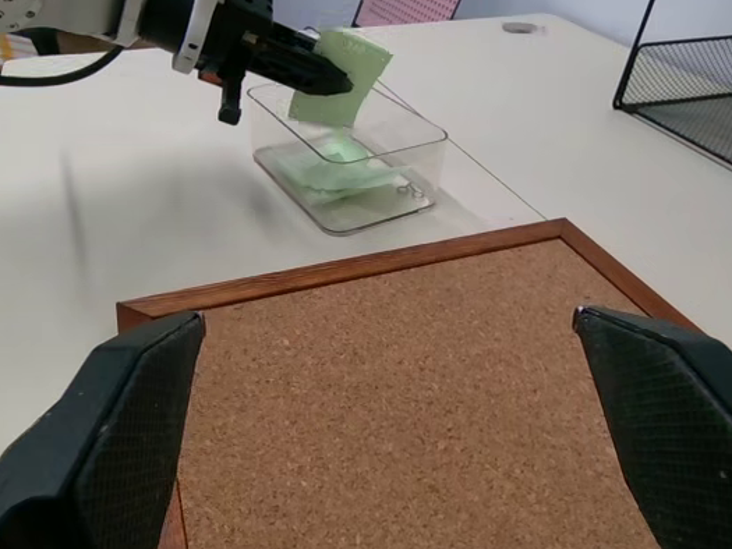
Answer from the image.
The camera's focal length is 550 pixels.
What's the distance to the surface at <275, 177> from the camera position? Tell me briefly.
Answer: Close to 39.7 cm.
What's the camera's distance to the surface at <154, 374>? Tell me briefly.
Answer: Close to 7.4 cm.
How much extra distance from the camera does the surface at <431, 165> have compared with the surface at <128, 399>? Tell me briefly.
Answer: Around 31.6 cm deeper.
Guess how far the surface at <361, 0> is from the lens. Tell me briefly.
Answer: About 104.1 cm from the camera.
Work out how far the surface at <523, 35> is from the camera's viewpoint. Tell me briefly.
Answer: Looks like 74.7 cm.
What's the distance between the surface at <275, 177> and the surface at <29, 0>? Tell me briefly.
Answer: 18.0 cm or so.
How far is the surface at <29, 0> from where the picture was taken? Answer in a sentence.
Answer: The surface at <29, 0> sits about 27.2 cm away.
